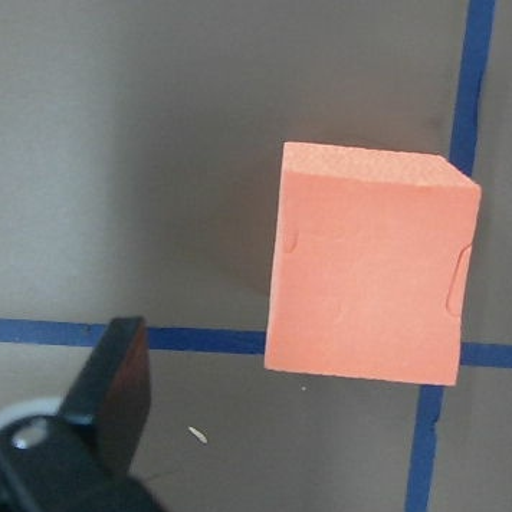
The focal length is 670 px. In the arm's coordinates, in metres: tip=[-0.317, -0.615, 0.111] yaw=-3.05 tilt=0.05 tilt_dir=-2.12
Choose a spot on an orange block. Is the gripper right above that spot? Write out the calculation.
Orange block: at (373, 263)
Going straight down, the gripper lands at: (336, 277)
Offset right in the image ≈ 0.011 m
Offset up in the image ≈ 0.004 m
Image right, in the arm's axes = (cos(yaw), sin(yaw)) = (cos(-3.05), sin(-3.05)) = (-0.996, -0.091)
Image up, in the arm's axes = (-sin(yaw), cos(yaw)) = (0.091, -0.996)
Move = offset right · image right + offset up · image up = 0.011 · (-0.996, -0.091) + 0.004 · (0.091, -0.996) = (-0.011, -0.005) m
Target = tip + move = (-0.317, -0.615) + (-0.011, -0.005) = (-0.328, -0.620) m
Length of the move = √((-0.011)² + (-0.005)²) = 0.012 m
Lined up (within 0.02 m)? 0.012 < 0.02, so yes
